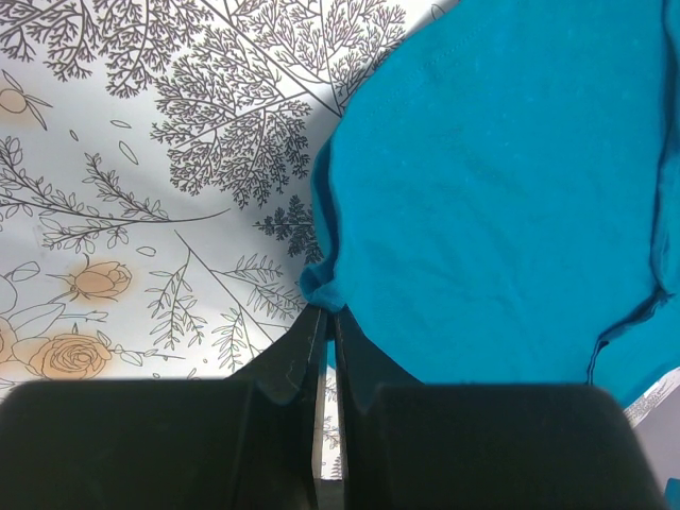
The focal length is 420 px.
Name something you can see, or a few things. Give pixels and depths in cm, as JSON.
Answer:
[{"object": "teal shirt", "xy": [499, 191], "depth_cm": 23.2}, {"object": "flowery tablecloth", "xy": [159, 159], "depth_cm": 14.6}]

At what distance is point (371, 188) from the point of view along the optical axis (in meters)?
0.189

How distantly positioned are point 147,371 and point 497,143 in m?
0.204

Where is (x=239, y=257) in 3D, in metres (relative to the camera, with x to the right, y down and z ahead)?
(-0.040, -0.001, 0.180)

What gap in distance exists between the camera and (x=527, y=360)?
350 millimetres

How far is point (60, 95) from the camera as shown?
0.407ft

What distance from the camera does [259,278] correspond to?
0.191m

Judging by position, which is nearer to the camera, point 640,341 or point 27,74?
point 27,74

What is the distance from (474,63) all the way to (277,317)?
14.8cm

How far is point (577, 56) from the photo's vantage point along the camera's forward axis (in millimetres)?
206

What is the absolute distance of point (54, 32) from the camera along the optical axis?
0.116 meters

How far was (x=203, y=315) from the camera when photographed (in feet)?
0.616

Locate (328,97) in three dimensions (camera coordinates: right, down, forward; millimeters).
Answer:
(-1, -62, 161)

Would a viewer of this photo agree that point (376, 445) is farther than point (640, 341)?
No

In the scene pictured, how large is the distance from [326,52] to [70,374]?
0.545ft

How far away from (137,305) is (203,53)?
0.331 ft

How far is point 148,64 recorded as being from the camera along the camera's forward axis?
0.425ft

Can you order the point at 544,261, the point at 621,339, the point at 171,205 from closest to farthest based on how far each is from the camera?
the point at 171,205 → the point at 544,261 → the point at 621,339
